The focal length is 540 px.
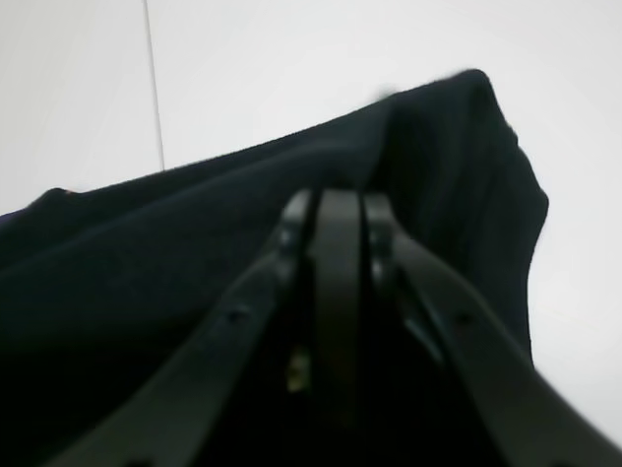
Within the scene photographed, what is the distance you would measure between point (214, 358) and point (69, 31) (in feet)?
0.788

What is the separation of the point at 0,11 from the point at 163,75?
8.9 cm

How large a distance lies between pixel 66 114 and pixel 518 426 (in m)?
0.251

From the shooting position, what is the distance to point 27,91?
0.868 feet

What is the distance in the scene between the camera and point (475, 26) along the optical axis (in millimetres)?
241

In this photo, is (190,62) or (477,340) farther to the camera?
(190,62)

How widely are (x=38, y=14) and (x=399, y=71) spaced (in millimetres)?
171

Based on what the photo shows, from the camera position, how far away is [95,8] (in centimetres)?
26.7

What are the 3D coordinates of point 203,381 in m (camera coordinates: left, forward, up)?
(0.014, 0.072, -0.020)

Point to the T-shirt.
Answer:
(14, 339)

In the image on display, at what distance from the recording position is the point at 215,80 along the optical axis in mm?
251

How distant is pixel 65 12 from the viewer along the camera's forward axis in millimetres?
269

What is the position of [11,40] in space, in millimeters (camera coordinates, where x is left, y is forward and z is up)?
(139, 271, 89)

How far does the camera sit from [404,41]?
0.243 m

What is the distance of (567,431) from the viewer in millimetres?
59

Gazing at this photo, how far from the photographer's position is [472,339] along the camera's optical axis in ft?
0.251

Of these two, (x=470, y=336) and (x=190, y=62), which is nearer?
(x=470, y=336)
